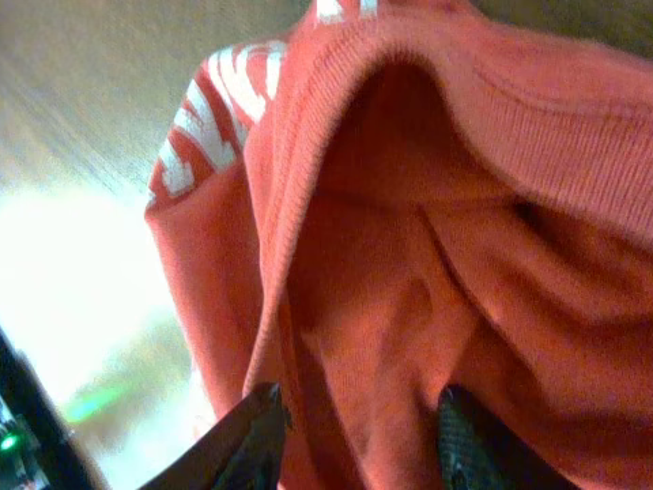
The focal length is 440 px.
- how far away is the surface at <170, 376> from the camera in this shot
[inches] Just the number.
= 11.3
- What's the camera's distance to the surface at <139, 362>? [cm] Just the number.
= 31.2
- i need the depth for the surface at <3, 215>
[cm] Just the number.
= 43.8
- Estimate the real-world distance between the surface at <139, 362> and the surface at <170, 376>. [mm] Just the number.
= 39
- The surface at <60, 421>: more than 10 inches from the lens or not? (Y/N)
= Y
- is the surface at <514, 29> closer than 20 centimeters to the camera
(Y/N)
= Y
